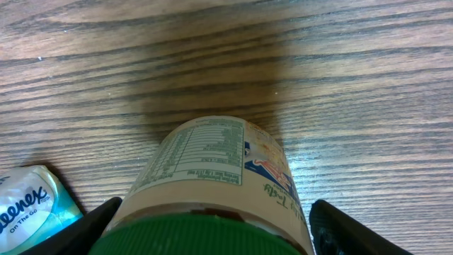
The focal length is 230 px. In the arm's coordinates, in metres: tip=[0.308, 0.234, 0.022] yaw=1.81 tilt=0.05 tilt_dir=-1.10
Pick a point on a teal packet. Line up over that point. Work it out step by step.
Teal packet: at (39, 211)
Spot straight below the gripper: (227, 168)
Error right in the picture ≈ -0.095 m
Error up in the picture ≈ -0.017 m
Picture right, in the arm's axes = (cos(yaw), sin(yaw)) = (cos(1.81), sin(1.81)) = (-0.237, 0.972)
Picture up, in the arm's axes = (-sin(yaw), cos(yaw)) = (-0.972, -0.237)
Move = error right · picture right + error up · picture up = -0.095 · (-0.237, 0.972) + (-0.017) · (-0.972, -0.237) = (0.039, -0.088) m
Target = tip + move = (0.308, 0.234) + (0.039, -0.088) = (0.347, 0.146) m
Length of the move = √(0.039² + (-0.088)²) = 0.096 m
Already lined up (within 0.02 m)? 0.096 ≥ 0.02, so no
